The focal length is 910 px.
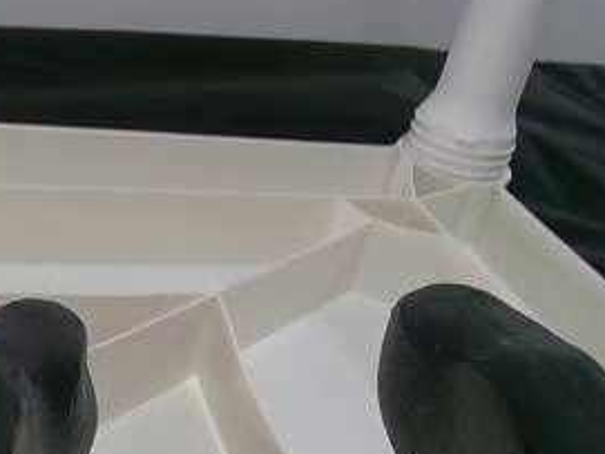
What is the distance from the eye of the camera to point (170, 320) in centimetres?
26.4

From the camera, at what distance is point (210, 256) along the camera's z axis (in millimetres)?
345

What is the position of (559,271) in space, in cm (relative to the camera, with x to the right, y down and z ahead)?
(9.8, 1.8, 37.5)

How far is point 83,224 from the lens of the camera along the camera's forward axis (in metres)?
0.32

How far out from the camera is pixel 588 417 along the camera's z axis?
74 millimetres

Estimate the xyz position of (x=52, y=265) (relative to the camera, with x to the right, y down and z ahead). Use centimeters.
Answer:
(-9.0, 1.4, 31.9)

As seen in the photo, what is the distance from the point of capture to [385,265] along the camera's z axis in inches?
14.45

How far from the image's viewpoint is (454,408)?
86 millimetres

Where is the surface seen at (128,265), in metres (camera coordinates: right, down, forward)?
(-0.065, 0.014, 0.332)

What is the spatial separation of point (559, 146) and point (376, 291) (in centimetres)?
30.8

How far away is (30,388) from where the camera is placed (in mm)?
74

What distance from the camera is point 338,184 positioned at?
41.4 centimetres

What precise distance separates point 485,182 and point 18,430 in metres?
0.35

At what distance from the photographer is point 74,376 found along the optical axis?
8.7 cm
